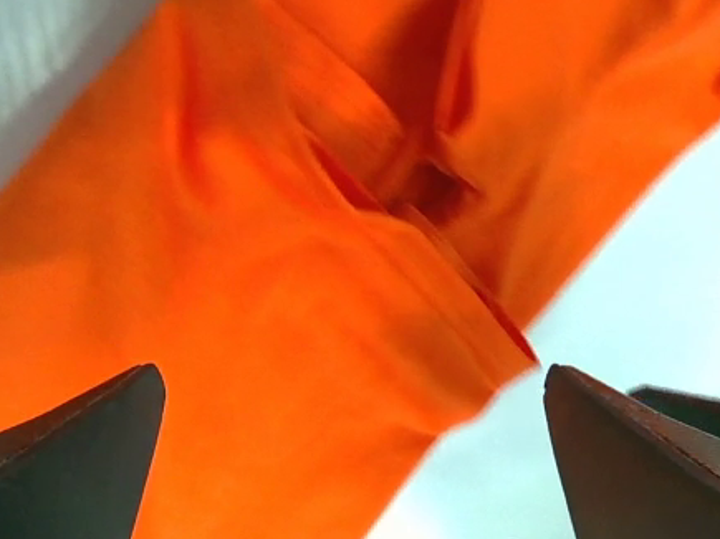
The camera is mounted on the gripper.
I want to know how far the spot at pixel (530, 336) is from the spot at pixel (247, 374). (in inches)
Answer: 6.7 in
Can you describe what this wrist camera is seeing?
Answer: A bright orange piece of fabric, creased and folded, stretches across most of the view. It lies against a pale surface, with a greyish area in the top left corner. Two dark gripper fingers come in from the lower left and lower right.
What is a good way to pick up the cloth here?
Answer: Pinch a raised fold or edge gently
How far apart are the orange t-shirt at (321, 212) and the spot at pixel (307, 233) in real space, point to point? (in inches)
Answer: 0.4 in
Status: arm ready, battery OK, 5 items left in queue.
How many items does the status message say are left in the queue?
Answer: 5 items
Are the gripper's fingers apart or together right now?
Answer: Open, fingers wide apart
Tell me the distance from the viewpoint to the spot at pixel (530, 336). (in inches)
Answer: 13.3 in
